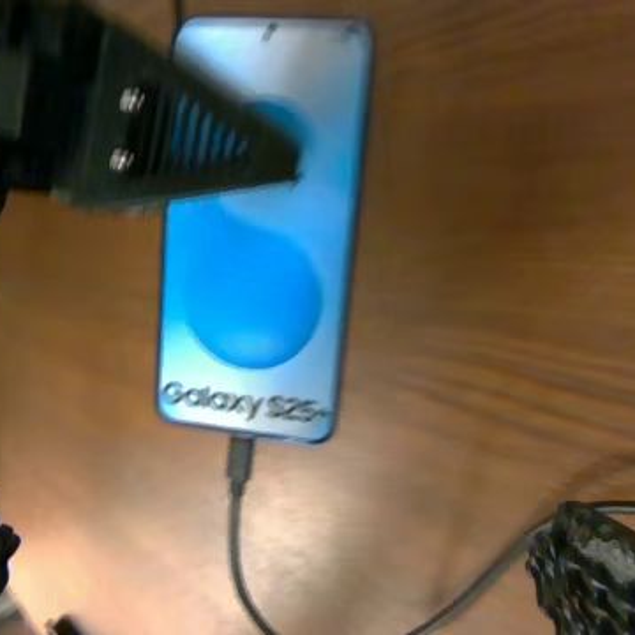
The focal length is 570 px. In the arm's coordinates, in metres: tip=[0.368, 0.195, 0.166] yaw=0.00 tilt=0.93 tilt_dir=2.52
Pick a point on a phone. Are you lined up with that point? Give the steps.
Phone: at (258, 244)
Spot straight below the gripper: (629, 429)
Error right in the picture ~ -0.093 m
Error up in the picture ~ 0.069 m
Picture right, in the arm's axes = (cos(yaw), sin(yaw)) = (cos(0.00), sin(0.00)) = (1.000, 0.000)
Picture up, in the arm's axes = (-sin(yaw), cos(yaw)) = (0.000, 1.000)
Move = error right * picture right + error up * picture up = -0.093 * (1.000, 0.000) + 0.069 * (0.000, 1.000) = (-0.093, 0.069) m
New position = tip + move = (0.368, 0.195) + (-0.093, 0.069) = (0.275, 0.264) m
Length of the move = sqrt((-0.093)**2 + 0.069**2) = 0.116 m
Lined up (within 0.02 m)? 0.116 >= 0.02, so no
